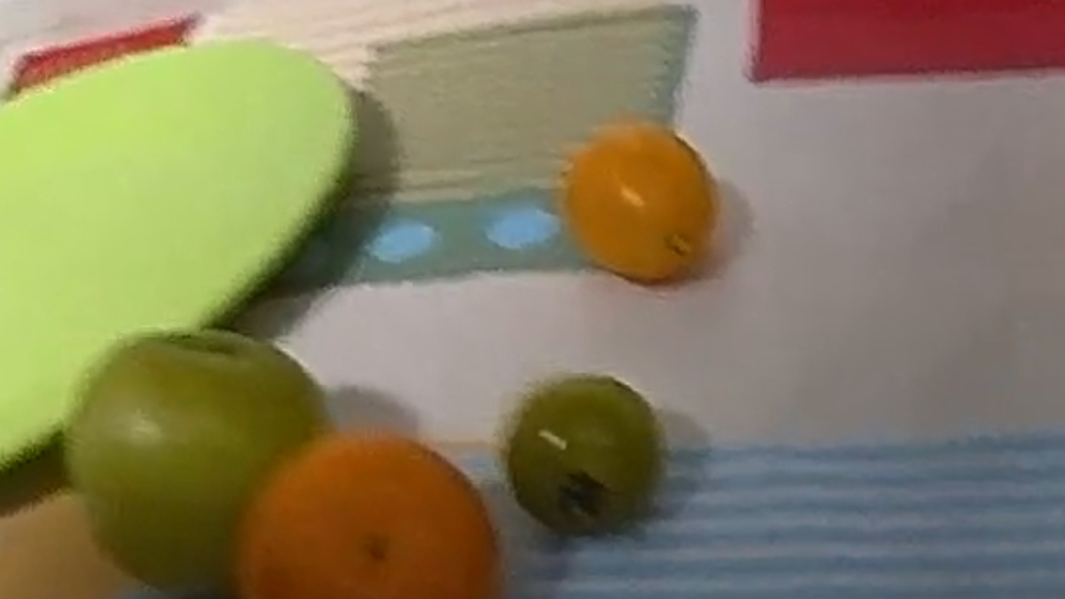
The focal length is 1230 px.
- To remove the green apple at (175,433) from the shot by discarding one half, left or right, which half goes?
= left
- Seen from the reverse side of a transparent slide of this photo, which side of the green tomato at (582,451) is the green apple on: right or left?
= right
